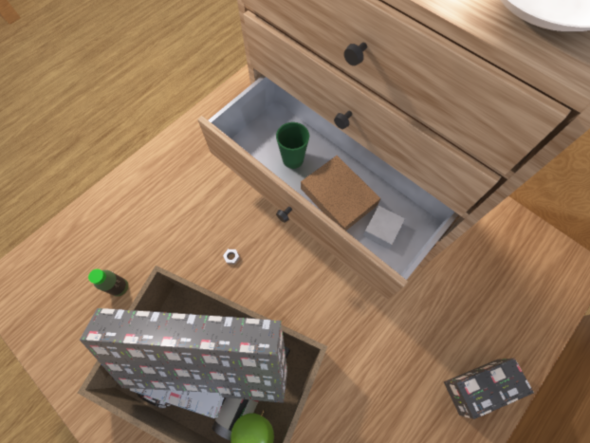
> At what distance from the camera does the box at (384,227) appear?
71.2 cm
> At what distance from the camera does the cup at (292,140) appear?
77.6 cm
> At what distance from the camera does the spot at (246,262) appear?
87.4 cm
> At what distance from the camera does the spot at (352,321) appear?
82.2 cm
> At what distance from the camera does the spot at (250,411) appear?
70.9 cm
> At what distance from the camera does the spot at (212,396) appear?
66.4 cm
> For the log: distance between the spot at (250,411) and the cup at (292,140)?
54.7 cm
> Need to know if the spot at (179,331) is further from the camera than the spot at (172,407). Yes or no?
No
